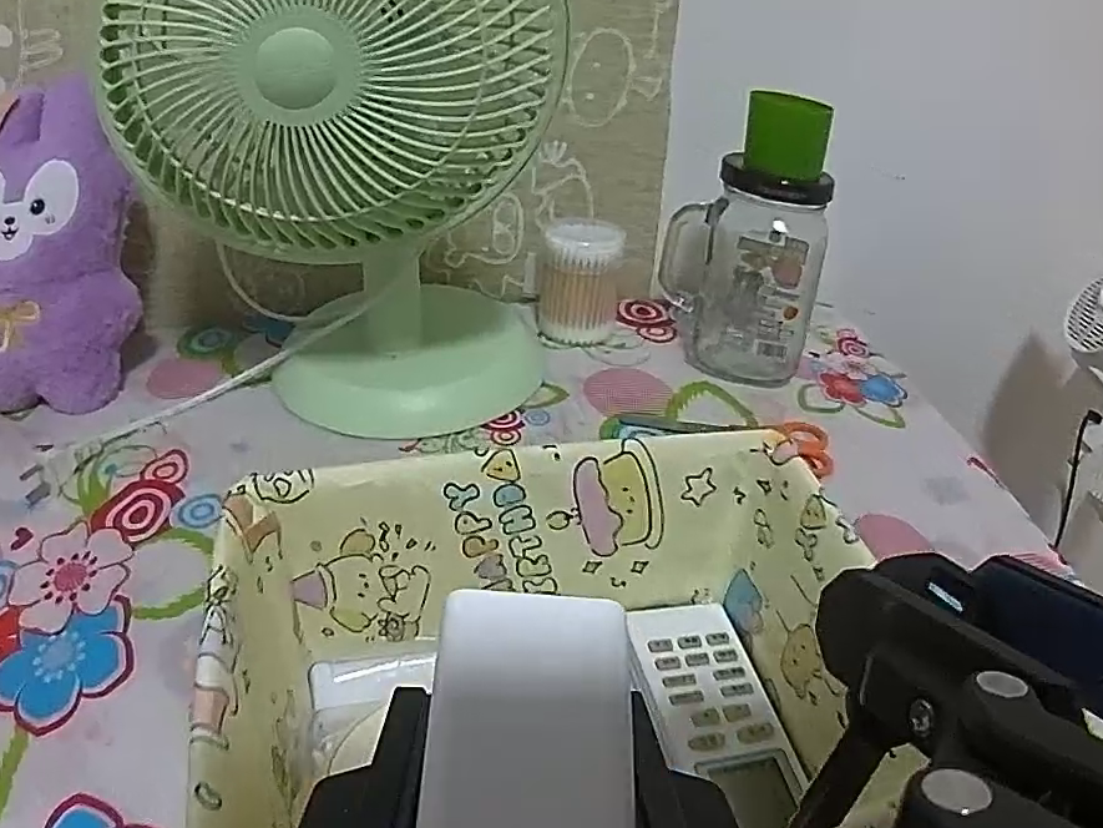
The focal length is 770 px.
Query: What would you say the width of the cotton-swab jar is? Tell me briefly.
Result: The breadth of the cotton-swab jar is about 5.4 cm.
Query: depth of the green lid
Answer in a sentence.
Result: The green lid appears at a camera distance of 38.4 cm.
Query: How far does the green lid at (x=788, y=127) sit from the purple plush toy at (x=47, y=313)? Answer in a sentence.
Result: distance from the purple plush toy at (x=47, y=313) to the green lid at (x=788, y=127) is roughly 46.1 cm
